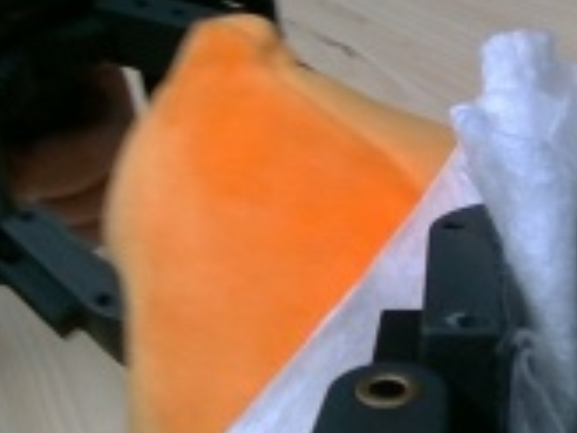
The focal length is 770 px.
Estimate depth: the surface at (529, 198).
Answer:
about 93 millimeters
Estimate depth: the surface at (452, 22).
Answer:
about 410 millimeters
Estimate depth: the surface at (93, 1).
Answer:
about 212 millimeters
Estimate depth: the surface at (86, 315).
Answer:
about 158 millimeters
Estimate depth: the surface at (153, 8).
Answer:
about 208 millimeters
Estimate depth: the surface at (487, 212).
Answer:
about 100 millimeters
